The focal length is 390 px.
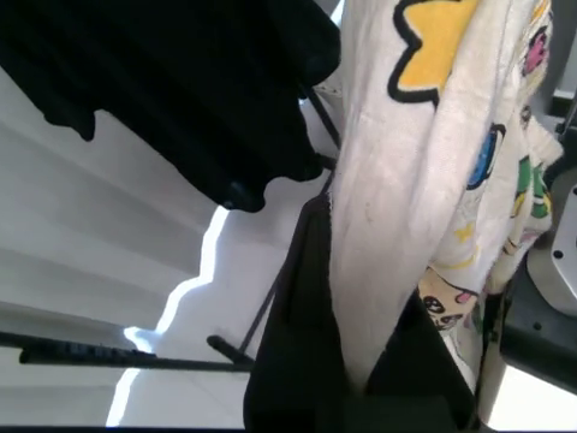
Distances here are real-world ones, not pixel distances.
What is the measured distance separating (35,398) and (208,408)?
1.508 feet

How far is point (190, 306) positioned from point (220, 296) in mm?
110

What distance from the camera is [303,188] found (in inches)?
54.72

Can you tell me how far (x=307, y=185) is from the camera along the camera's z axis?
54.65 inches

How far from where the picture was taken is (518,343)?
1.060 feet

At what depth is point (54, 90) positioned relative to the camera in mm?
652

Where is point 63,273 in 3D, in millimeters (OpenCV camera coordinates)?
(-552, 141, 969)

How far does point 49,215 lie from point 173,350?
24.20 inches

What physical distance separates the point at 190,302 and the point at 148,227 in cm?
33.6

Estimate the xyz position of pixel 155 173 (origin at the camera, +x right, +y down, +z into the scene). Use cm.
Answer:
(-38.1, -12.3, 113.8)

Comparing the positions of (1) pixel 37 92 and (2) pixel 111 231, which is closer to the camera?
(1) pixel 37 92

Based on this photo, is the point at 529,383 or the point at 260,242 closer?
the point at 529,383

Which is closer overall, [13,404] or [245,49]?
[245,49]

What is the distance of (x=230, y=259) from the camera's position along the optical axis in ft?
4.511

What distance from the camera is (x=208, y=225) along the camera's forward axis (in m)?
1.367

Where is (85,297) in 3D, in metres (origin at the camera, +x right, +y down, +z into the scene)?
(-0.532, 0.214, 1.038)

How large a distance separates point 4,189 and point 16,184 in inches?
0.95

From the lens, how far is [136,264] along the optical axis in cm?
112.9

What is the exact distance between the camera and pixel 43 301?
0.953 meters

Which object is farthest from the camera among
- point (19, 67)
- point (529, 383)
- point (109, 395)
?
point (109, 395)

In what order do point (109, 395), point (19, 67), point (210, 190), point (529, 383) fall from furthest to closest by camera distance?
point (109, 395) → point (210, 190) → point (19, 67) → point (529, 383)

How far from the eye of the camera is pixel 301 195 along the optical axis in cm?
137.6

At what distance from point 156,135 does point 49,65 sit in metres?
0.215
